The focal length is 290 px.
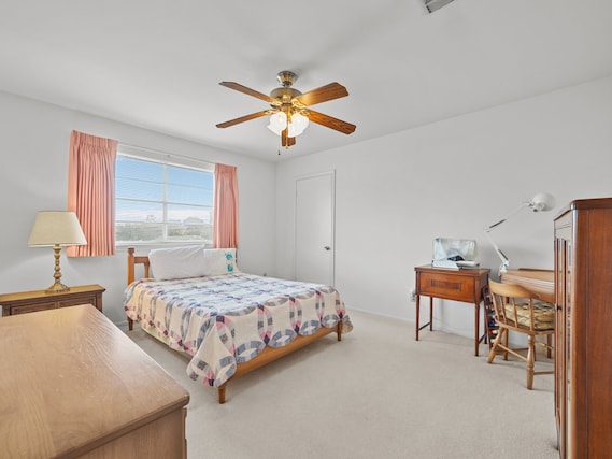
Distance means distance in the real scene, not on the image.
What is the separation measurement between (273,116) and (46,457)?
2.20 metres

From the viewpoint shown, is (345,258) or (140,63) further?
(345,258)

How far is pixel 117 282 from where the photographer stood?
3.47 m

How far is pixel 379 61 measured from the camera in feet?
7.33

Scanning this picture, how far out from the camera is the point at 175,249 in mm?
3587

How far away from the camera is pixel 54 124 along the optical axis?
304cm

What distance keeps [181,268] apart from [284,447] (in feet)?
8.12

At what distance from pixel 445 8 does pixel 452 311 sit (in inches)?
115

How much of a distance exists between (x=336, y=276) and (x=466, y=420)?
282cm

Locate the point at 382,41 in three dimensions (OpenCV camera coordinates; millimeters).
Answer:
(534, -1314, 2001)

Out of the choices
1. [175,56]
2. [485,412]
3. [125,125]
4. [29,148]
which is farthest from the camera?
[125,125]

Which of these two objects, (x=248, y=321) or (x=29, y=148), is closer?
(x=248, y=321)

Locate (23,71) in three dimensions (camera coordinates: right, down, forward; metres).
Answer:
(-2.35, -1.31, 2.43)

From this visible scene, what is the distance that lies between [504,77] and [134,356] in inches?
126

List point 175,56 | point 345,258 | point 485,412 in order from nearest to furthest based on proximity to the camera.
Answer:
point 485,412, point 175,56, point 345,258

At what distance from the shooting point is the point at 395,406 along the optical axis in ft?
6.31

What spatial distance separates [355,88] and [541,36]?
4.42 feet

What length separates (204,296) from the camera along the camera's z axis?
8.74ft

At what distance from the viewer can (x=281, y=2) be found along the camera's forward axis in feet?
5.55

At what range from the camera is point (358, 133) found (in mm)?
3864

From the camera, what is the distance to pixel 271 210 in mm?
5336

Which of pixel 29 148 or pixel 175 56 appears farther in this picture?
pixel 29 148

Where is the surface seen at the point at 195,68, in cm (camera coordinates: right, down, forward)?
(-90, -131, 235)
